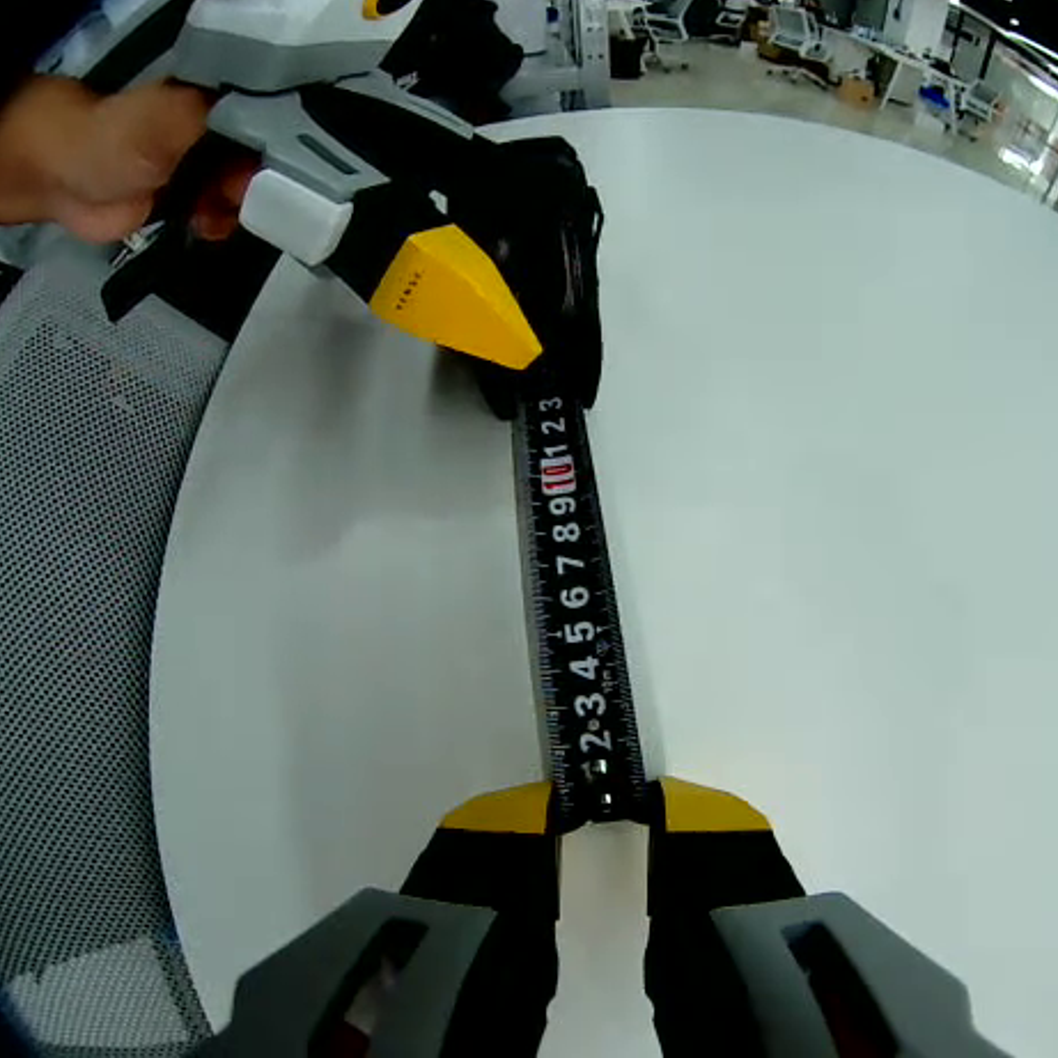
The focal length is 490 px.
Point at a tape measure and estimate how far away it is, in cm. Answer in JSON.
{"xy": [588, 712], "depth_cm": 11.2}
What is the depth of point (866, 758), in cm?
12.2
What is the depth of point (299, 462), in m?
0.17
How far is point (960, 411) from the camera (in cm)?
16.4
